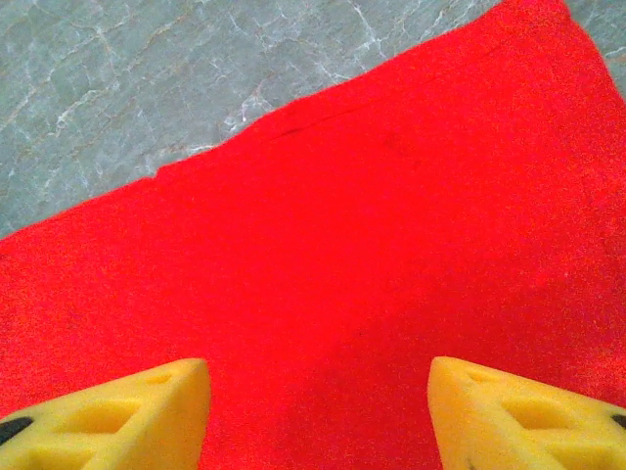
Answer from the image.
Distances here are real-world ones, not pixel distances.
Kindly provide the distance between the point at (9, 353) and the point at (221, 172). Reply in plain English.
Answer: Approximately 6.7 inches.
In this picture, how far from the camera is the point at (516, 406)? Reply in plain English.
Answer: The depth is 2.8 inches.
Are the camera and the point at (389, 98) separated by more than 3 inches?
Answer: yes
